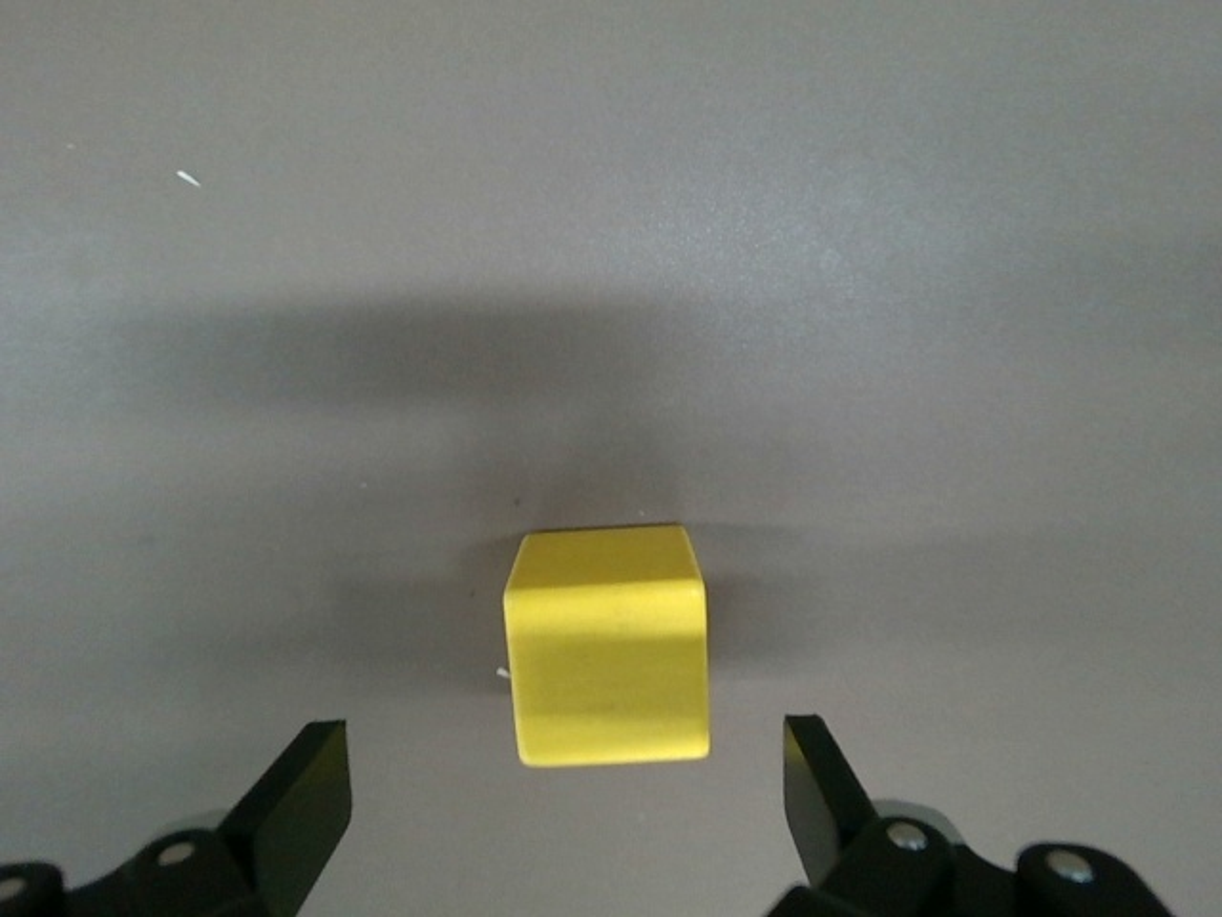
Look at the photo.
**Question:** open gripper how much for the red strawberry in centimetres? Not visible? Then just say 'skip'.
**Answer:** skip

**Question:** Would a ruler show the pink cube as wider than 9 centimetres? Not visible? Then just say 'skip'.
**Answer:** skip

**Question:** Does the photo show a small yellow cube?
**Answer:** yes

